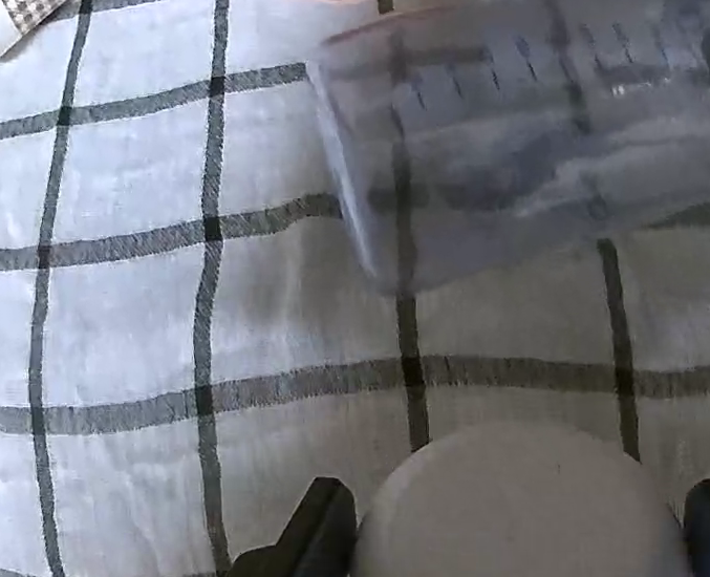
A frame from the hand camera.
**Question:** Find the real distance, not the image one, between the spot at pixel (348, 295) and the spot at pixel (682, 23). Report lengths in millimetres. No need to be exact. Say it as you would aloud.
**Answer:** One hundred fifteen millimetres

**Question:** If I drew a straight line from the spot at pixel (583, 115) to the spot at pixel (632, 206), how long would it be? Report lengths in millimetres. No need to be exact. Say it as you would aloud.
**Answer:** Thirty-one millimetres

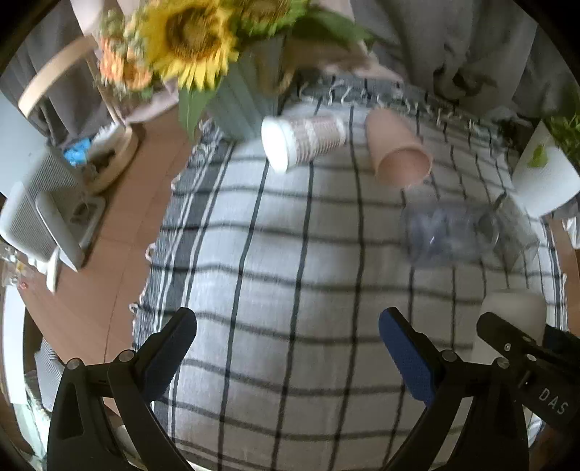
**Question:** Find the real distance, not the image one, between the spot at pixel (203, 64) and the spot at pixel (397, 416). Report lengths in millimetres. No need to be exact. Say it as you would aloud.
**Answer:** Three hundred seventy-six millimetres

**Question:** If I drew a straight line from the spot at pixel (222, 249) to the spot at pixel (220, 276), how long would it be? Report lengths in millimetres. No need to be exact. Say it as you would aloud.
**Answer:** Thirty-two millimetres

